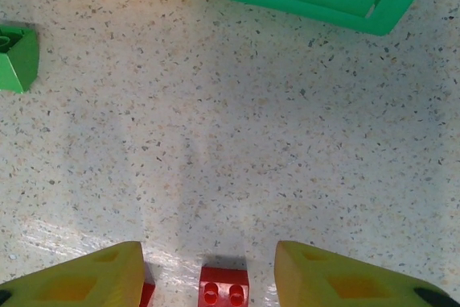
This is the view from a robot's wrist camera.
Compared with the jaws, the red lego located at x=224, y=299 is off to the right.
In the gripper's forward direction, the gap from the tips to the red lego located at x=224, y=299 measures 6.4 cm.
